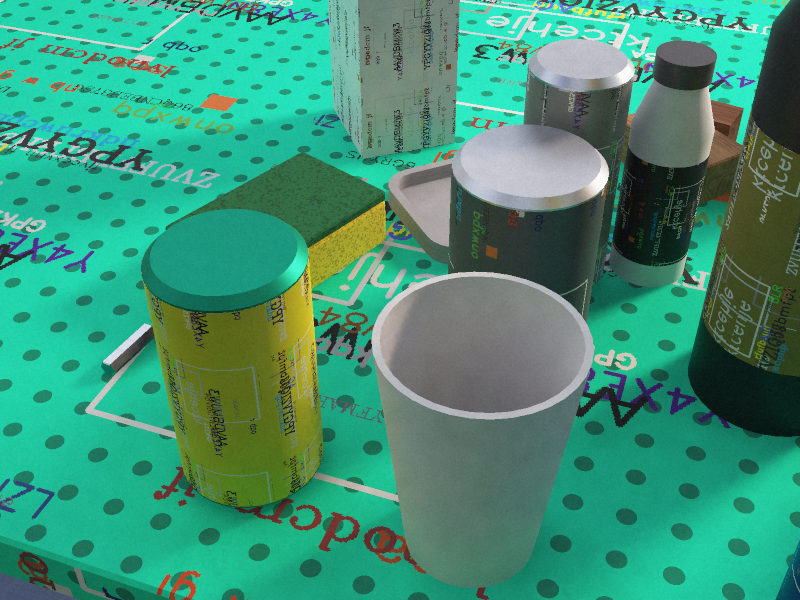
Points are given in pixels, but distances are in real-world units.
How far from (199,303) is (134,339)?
167mm

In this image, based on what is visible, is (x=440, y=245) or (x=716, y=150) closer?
(x=440, y=245)

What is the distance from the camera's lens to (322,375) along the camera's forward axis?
51.3 cm

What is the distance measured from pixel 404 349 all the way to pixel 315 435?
76 millimetres

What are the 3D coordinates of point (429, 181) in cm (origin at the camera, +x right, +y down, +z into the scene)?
(1.9, -7.8, 65.0)

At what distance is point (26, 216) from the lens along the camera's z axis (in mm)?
627

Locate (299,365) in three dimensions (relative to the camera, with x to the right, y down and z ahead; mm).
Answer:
(-41, 27, 408)

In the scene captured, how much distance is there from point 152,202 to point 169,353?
0.267 m

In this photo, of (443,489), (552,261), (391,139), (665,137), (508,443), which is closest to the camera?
(508,443)

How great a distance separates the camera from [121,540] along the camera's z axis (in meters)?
0.433

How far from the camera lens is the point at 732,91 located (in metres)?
0.753

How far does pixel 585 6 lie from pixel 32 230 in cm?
51.9

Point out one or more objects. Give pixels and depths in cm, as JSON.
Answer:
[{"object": "cup", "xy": [477, 459], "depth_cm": 34.9}]

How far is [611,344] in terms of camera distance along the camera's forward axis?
53.1cm

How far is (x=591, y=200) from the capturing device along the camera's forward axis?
450mm

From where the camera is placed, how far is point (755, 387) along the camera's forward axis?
0.465 metres

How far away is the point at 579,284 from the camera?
18.93 inches
